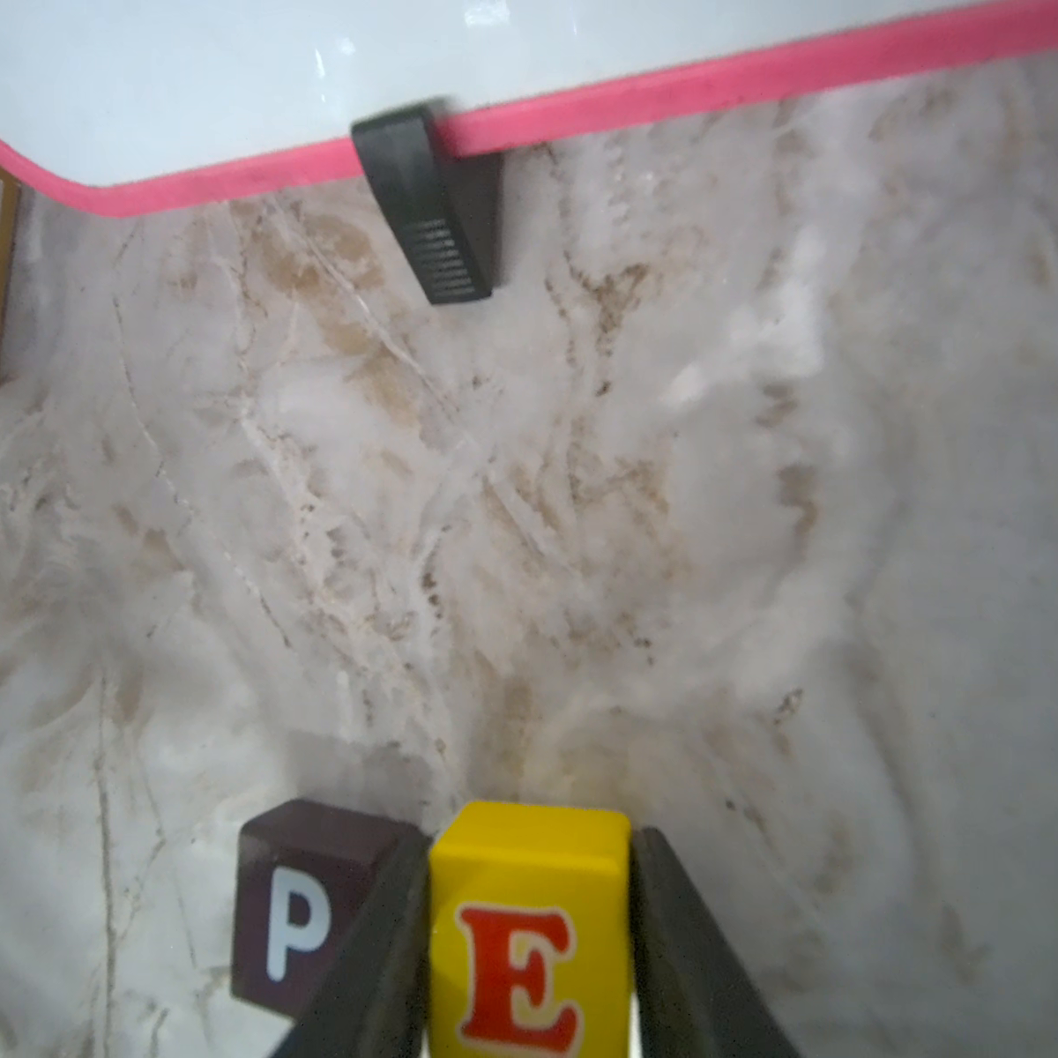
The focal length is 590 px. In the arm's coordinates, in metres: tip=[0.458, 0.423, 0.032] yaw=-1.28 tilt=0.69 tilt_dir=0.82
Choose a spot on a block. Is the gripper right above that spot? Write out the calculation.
Block: at (525, 868)
Spot straight below the gripper: (538, 864)
Offset right in the picture ≈ 0.005 m (measured parallel to the ground, though from here the point appears left of the landing spot)
Offset up in the picture ≈ 0.007 m
Picture right, in the arm's axes = (cos(yaw), sin(yaw)) = (cos(-1.28), sin(-1.28)) = (0.287, -0.958)
Picture up, in the arm's axes = (-sin(yaw), cos(yaw)) = (0.958, 0.287)
Move = offset right × picture right + offset up × picture up = 0.005 × (0.287, -0.958) + 0.007 × (0.958, 0.287) = (0.008, -0.003) m
Goal = tip + move = (0.458, 0.423) + (0.008, -0.003) = (0.466, 0.420) m
Distance to move = √(0.008² + (-0.003)²) = 0.009 m
Lined up (within 0.02 m)? 0.009 < 0.02, so yes
